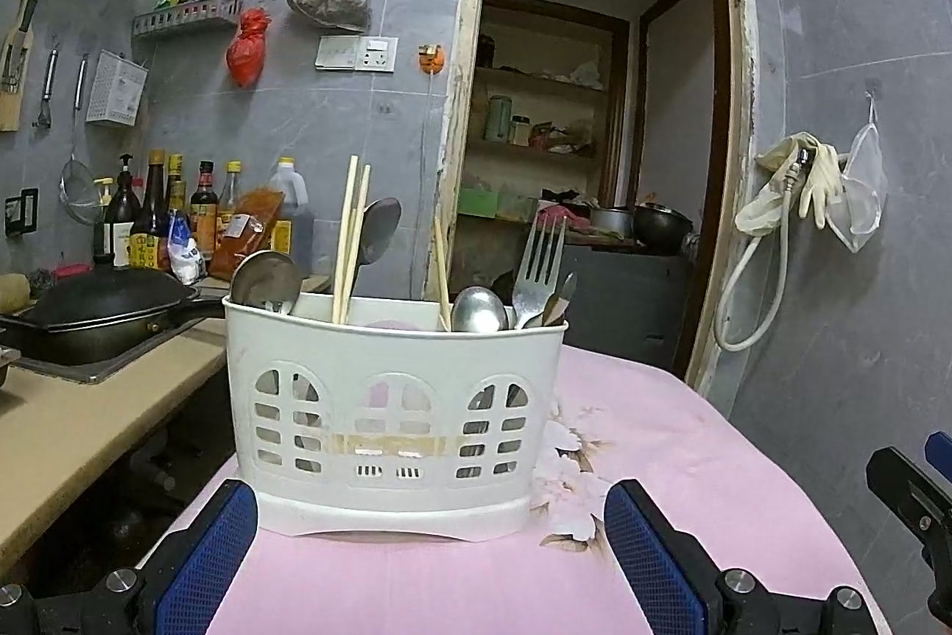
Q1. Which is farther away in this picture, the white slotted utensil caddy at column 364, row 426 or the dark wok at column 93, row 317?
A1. The dark wok.

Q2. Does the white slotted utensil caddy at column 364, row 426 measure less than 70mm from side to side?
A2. No.

